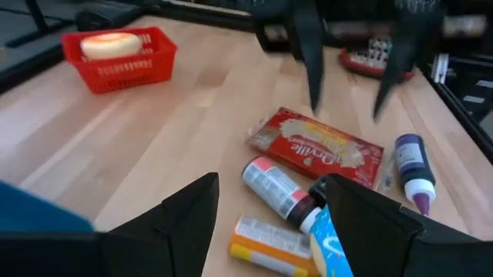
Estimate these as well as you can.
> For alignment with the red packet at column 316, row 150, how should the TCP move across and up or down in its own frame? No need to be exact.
Right 7 centimetres; down 6 centimetres
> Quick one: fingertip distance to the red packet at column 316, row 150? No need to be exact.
Roughly 22 centimetres
